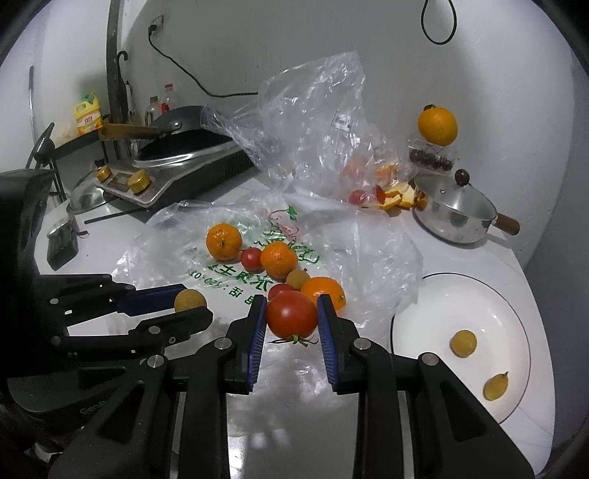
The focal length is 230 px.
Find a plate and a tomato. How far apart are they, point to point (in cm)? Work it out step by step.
Plate: pixel (423, 321), depth ≈ 19.1 cm
Tomato: pixel (291, 314), depth ≈ 10.7 cm
Gap in the image plane ≈ 14.0 cm
Depth gap = 19.1 - 10.7 = 8.4 cm
Distance = sqrt(gap in the image plane^2 + depth gap^2) = sqrt(14.0^2 + 8.4^2) = 16.3 cm
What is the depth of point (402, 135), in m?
0.509
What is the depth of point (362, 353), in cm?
7.1
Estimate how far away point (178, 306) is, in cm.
14.2
